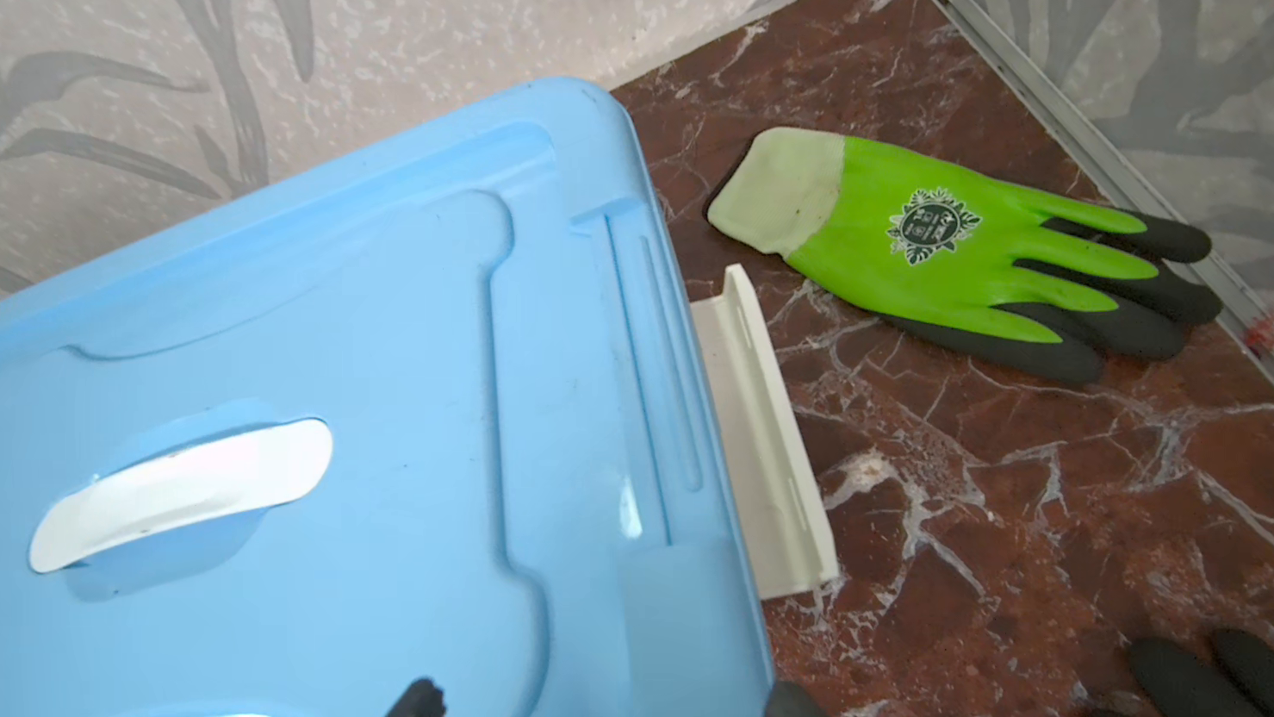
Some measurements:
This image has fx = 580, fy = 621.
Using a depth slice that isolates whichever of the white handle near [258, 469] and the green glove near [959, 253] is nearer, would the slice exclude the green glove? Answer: Yes.
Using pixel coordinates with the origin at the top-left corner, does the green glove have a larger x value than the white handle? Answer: Yes.
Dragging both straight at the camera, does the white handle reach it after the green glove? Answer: No.
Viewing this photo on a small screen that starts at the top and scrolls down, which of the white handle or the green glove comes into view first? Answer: The green glove.
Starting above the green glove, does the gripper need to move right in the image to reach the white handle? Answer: No.
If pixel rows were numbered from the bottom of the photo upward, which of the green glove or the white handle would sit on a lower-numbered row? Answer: The white handle.
